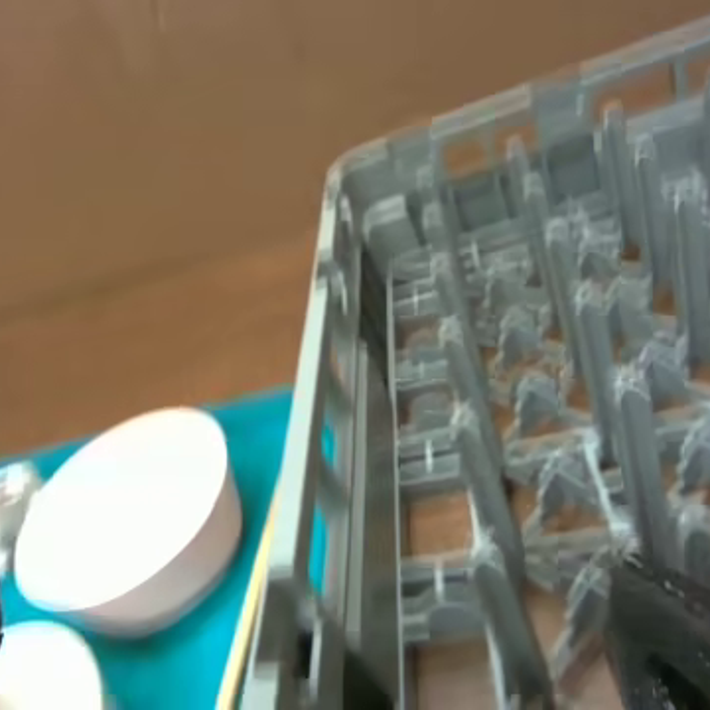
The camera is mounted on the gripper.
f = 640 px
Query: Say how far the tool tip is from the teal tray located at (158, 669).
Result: 235 mm
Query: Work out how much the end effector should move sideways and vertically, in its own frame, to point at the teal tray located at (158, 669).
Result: left: 66 mm and down: 183 mm
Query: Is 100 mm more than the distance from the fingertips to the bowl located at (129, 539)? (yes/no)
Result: no
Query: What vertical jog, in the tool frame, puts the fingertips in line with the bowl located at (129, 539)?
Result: down: 135 mm
